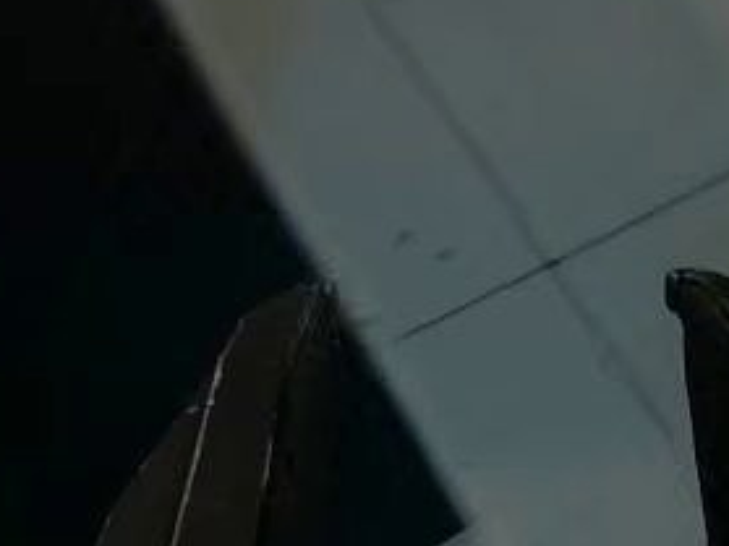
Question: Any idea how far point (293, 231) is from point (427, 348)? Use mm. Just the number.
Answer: 158

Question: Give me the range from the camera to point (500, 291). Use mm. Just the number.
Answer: 914

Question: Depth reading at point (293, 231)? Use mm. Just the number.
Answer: 939

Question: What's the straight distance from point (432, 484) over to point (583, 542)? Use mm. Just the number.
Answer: 123

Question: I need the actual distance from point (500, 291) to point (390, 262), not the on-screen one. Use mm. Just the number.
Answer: 98

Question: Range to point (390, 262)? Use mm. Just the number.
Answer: 926

